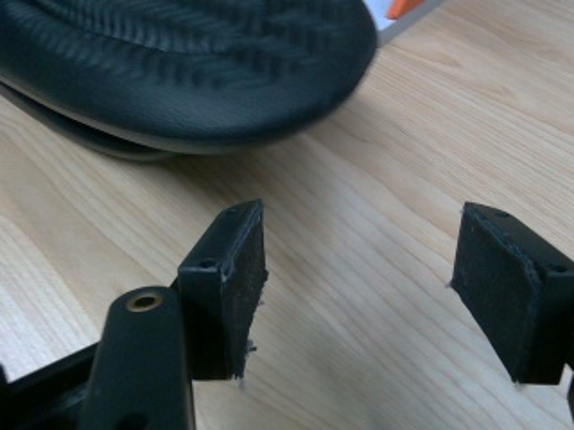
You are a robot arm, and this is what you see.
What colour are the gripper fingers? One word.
Black
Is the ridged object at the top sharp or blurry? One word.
Blurry
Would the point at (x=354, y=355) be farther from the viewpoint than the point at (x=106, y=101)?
Yes
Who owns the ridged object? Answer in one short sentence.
I can't tell who owns it from the photo.
